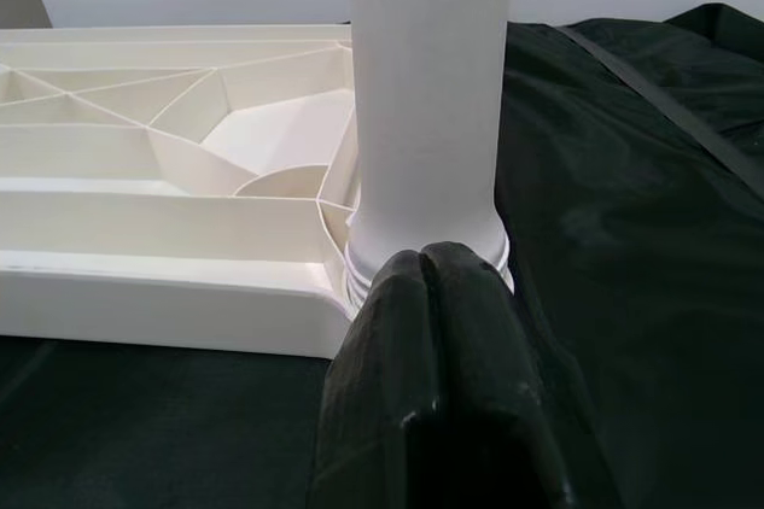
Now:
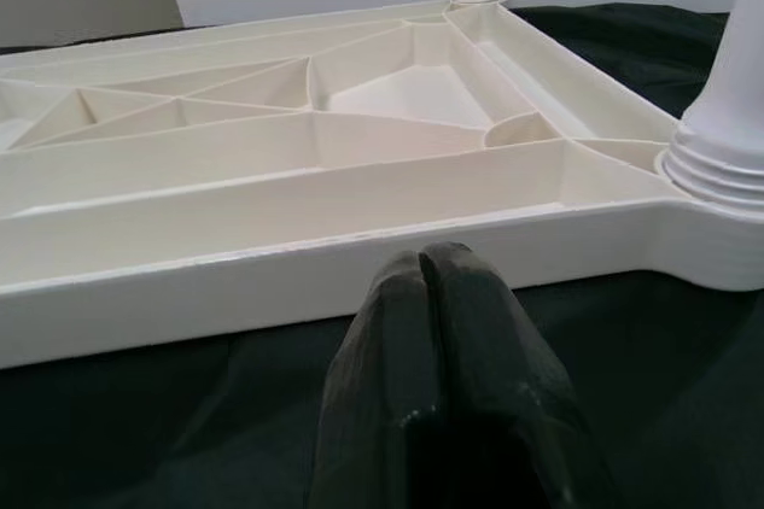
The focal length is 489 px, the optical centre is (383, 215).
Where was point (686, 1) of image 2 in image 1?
[515, 19]
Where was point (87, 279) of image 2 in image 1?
out of view
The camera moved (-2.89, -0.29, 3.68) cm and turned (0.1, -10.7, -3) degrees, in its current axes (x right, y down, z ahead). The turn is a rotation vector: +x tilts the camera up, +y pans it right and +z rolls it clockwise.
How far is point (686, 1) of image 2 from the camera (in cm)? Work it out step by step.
Match in image 1: (515, 19)
Lens distortion: small
Corrected for the turn = (515, 19) rotated by (-0.1, 10.7, 3) degrees = (630, 16)
Shift in x = 630 - 686 = -56 px
Pixels from centre = 630 - 383 = 247 px
Depth = (focal length × move right - pixels from centre × move ahead) / shift = (489 × (-2.89) - 247 × 3.68) / (-56) = (-1413.21 - 908.96) / (-56) = -2322.17 / (-56) = 41.5 cm
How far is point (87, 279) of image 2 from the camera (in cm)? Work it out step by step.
Match in image 1: out of view, so can't triangulate
Estimated depth ≈ 15.6 cm
